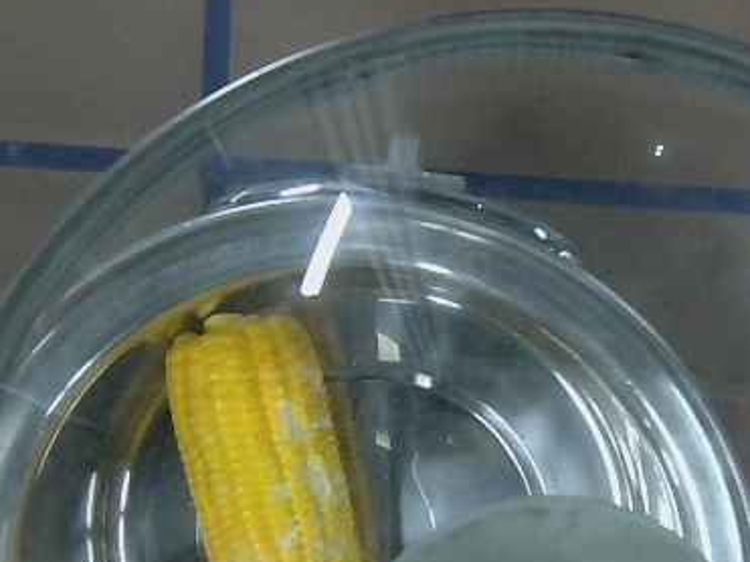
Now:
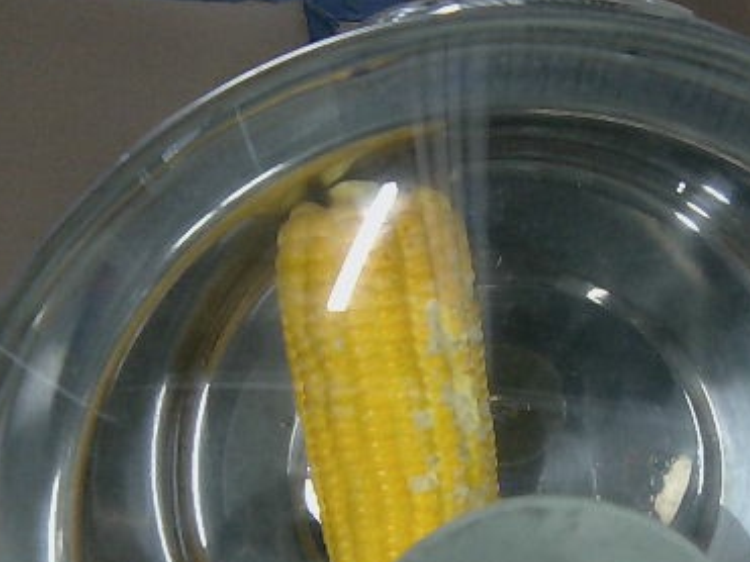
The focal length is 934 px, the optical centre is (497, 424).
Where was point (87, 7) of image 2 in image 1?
[26, 182]
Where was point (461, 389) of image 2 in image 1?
[314, 466]
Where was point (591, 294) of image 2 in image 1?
[418, 380]
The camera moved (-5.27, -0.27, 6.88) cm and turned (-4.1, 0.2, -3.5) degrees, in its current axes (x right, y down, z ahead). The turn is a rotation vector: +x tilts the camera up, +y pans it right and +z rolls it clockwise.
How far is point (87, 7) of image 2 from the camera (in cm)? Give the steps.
In image 1: (26, 182)
Lens distortion: small
Corrected for the turn = (26, 182) rotated by (4.1, -0.2, 3.5) degrees = (29, 79)
Disparity in y = 79 - 7 = 72 px
Pixels from centre = 79 - 424 = -345 px
Depth = (focal length × move down - pixels from centre × move ahead) / disparity = (934 × (-0.27) - (-345) × 6.88) / 72 = (-252.18 - (-2373.6)) / 72 = 2121.42 / 72 = 29.5 cm
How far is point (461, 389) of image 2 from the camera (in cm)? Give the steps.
In image 1: (314, 466)
Lens distortion: small
Corrected for the turn = (314, 466) rotated by (4.1, -0.2, 3.5) degrees = (310, 388)
Disparity in x = 310 - 461 = -151 px
Pixels from centre = 310 - 497 = -187 px
Depth = (focal length × move right - pixels from centre × move ahead) / disparity = (934 × (-5.27) - (-187) × 6.88) / (-151) = (-4922.18 - (-1286.56)) / (-151) = -3635.62 / (-151) = 24.1 cm
